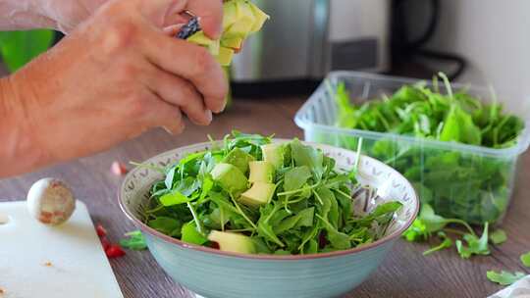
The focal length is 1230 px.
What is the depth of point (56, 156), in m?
0.819
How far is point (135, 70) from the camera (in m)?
0.800
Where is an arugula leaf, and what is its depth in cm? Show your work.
Location: (504, 276)
Edge pixels: (486, 275), (525, 275)
Size in the image = 525 - 486 = 39 px
Real size ≈ 3.0 cm
Depth = focal length · real size / size in the image = 1230 · 3.0 / 39 = 94.6 cm
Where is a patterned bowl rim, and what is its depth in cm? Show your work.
Location: (268, 256)
Edge pixels: (124, 212), (415, 218)
Size in the image = √((415 - 124)² + (218 - 212)²) = 291 px
Real size ≈ 20.3 cm
Depth = focal length · real size / size in the image = 1230 · 20.3 / 291 = 85.8 cm
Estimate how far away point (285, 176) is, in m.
0.866
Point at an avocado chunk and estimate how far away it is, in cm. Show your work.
Location: (233, 242)
Edge pixels: (208, 235), (255, 249)
Size in the image = √((255 - 208)² + (249 - 235)²) = 49 px
Real size ≈ 3.3 cm
Depth = focal length · real size / size in the image = 1230 · 3.3 / 49 = 82.8 cm
